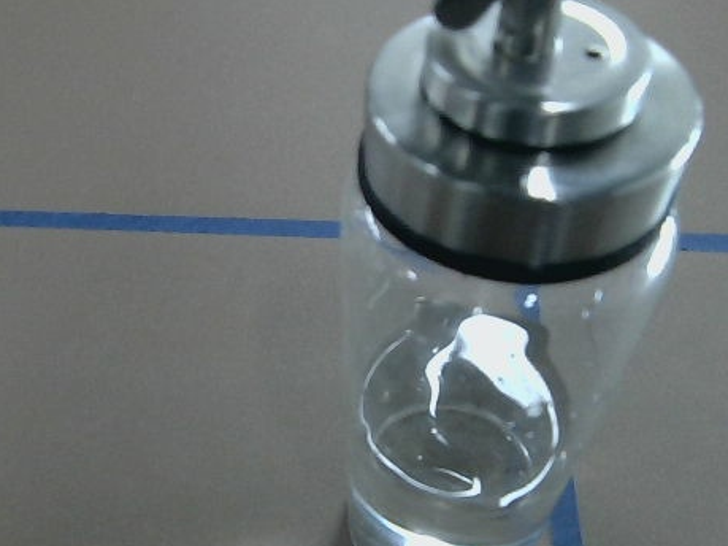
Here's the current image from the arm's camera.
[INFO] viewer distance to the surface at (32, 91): 381 mm
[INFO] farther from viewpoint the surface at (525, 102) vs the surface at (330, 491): the surface at (330, 491)
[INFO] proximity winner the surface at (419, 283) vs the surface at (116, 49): the surface at (419, 283)
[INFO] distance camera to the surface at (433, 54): 111 mm
